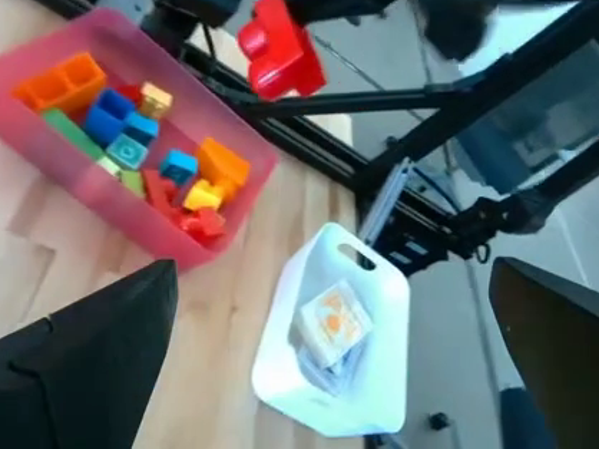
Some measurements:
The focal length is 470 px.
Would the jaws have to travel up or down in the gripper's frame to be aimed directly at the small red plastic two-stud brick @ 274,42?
The gripper should go up.
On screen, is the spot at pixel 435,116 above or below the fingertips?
In the image, the spot at pixel 435,116 is above the fingertips.
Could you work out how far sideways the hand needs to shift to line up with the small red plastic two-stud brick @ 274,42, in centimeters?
Best guess: 2.4 cm to the left.
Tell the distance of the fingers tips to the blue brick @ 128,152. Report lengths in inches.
Around 16.1 in, I'd say.
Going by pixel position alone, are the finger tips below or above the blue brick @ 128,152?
The finger tips appear below the blue brick @ 128,152 in the frame.
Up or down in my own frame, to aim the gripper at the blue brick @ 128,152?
The gripper should go down.
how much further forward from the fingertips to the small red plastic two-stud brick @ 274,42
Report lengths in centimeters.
18.7 cm more.
